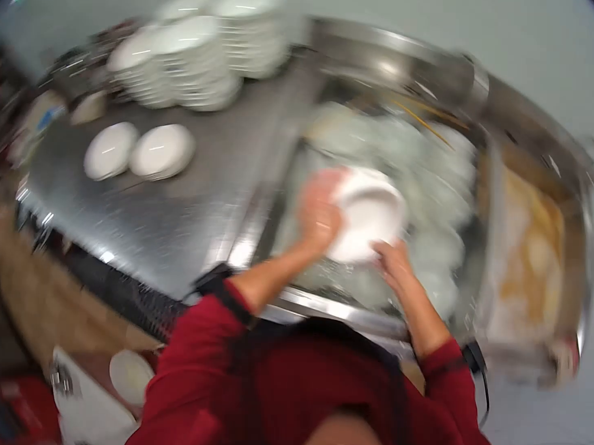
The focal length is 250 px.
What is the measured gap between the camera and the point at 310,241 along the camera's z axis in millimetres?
376

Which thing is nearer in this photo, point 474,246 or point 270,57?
point 474,246

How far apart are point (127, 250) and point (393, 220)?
27.31 inches

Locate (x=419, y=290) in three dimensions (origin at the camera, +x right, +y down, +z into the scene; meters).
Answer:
(0.221, 0.119, 0.395)

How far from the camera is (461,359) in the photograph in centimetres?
30.4

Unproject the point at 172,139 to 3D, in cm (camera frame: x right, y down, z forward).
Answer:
(-32.5, -22.4, 57.0)

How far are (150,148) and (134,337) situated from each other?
1.286 metres

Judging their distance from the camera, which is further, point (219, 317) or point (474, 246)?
point (474, 246)

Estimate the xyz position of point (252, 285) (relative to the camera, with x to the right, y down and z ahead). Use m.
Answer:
(-0.062, 0.088, 0.339)

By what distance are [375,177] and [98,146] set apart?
0.772m

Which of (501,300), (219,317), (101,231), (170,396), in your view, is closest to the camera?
(170,396)

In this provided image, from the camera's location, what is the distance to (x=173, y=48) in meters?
0.435

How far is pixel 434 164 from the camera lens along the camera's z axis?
0.578 m

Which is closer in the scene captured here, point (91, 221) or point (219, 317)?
point (219, 317)

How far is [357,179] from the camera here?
40.4 cm

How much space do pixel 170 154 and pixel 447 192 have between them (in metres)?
0.707

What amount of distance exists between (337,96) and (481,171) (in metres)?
0.439

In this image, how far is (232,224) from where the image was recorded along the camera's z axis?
0.476 m

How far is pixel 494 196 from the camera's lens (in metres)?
0.490

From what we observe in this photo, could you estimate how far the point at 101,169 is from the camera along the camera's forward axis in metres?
0.544

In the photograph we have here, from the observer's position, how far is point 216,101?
57.8 centimetres

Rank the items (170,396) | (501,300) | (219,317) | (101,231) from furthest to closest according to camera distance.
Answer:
(101,231) → (501,300) → (219,317) → (170,396)

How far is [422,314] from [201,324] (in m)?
0.359
